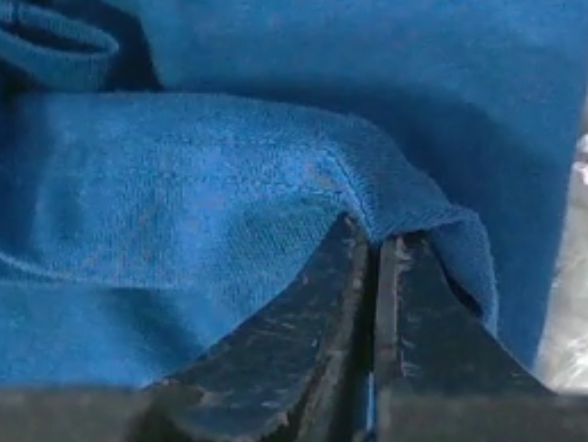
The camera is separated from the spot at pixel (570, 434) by 3.3 centimeters.
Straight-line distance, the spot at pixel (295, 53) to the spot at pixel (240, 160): 3.2 centimeters.
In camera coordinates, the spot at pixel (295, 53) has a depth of 17.1 centimeters.
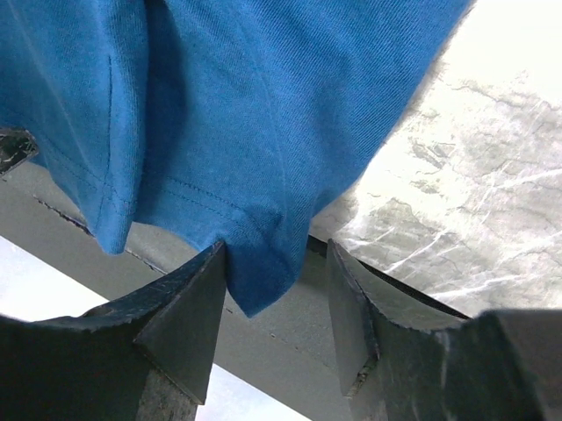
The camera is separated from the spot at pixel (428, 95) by 11.0 centimeters.
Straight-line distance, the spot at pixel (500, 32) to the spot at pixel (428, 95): 2.4 centimeters.
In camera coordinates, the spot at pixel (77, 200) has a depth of 15.8 centimeters.
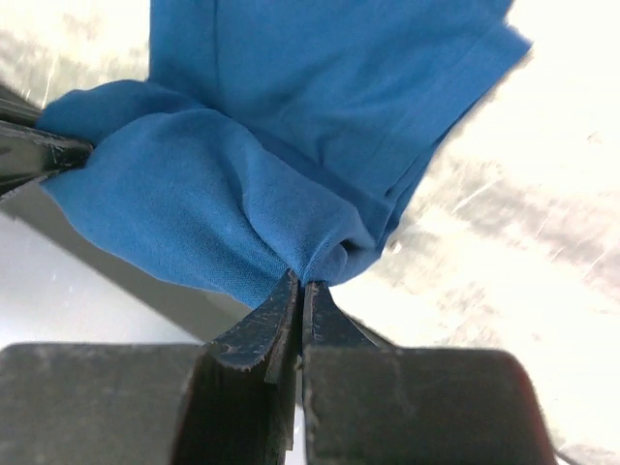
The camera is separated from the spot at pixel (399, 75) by 23.5 centimeters.
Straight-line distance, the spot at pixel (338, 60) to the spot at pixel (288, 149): 6.7 centimeters.
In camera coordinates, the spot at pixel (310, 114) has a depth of 25.6 centimeters.
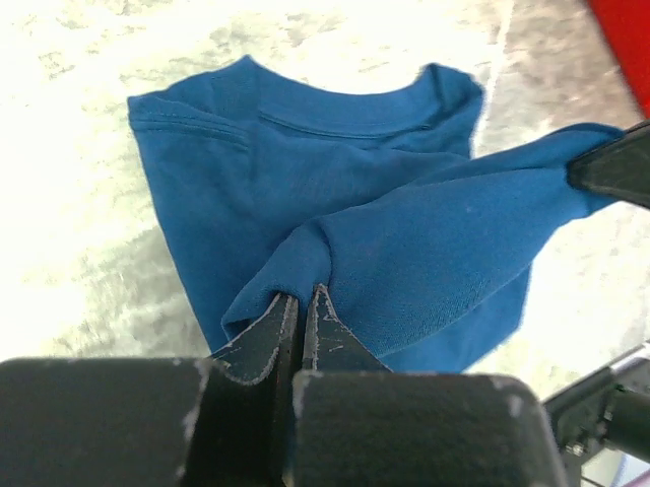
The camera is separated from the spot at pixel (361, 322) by 15.1 centimeters.
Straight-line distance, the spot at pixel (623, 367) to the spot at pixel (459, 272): 42.0 centimeters.
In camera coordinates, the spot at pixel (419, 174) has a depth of 25.0 centimeters.
